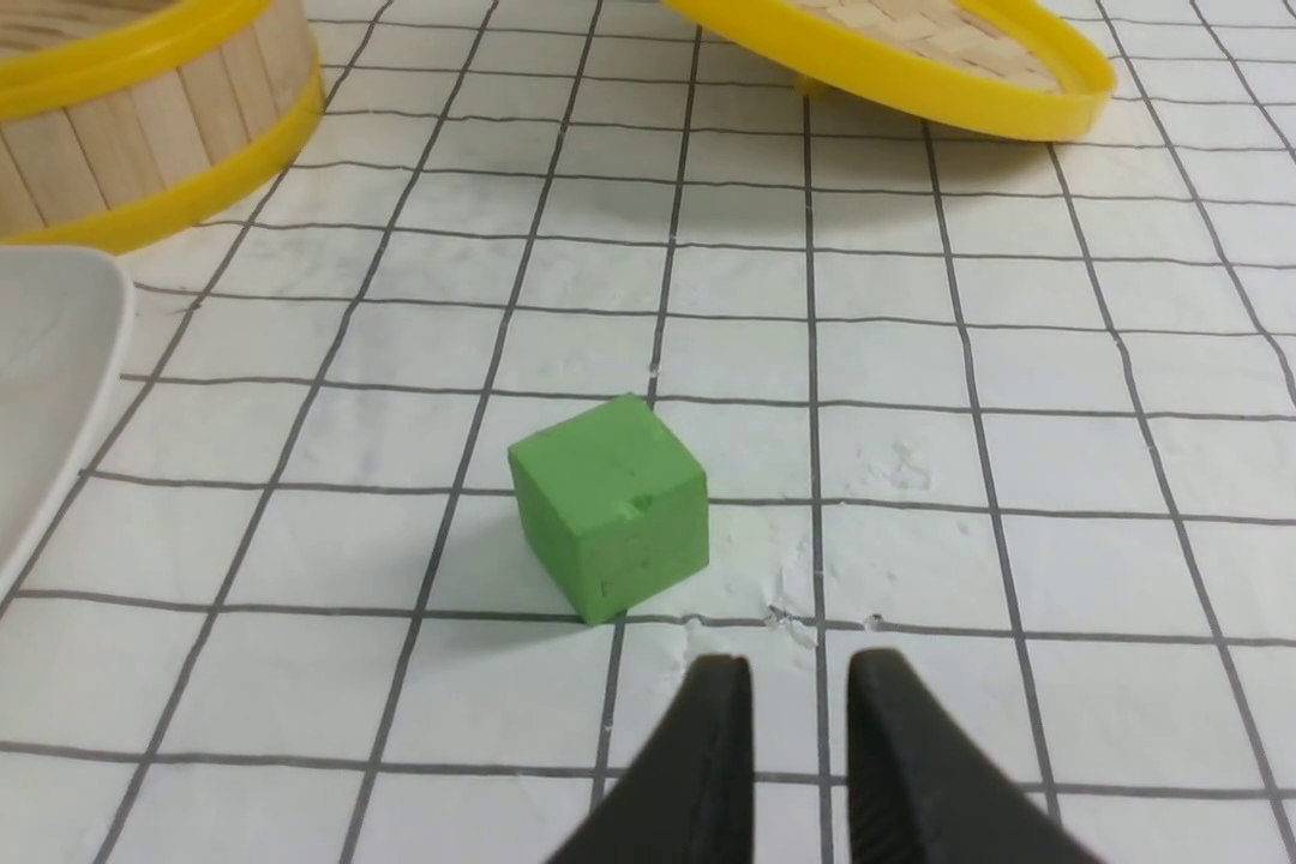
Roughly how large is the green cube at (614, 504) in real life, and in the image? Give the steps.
Actual size ≈ 4.6 cm
Opposite edges: (572, 419), (658, 591)
Size in pixels = sqrt((658 - 572)^2 + (591 - 419)^2) = 192 px
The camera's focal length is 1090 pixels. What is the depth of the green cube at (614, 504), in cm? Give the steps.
Depth = focal length * actual size / size in pixels = 1090 * 4.6 / 192 = 26.1 cm
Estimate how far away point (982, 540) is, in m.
0.28
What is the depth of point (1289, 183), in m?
0.42
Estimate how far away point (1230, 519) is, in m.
0.29
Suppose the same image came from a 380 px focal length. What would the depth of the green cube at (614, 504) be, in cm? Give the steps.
Depth = focal length * actual size / size in pixels = 380 * 4.6 / 192 = 9.1 cm
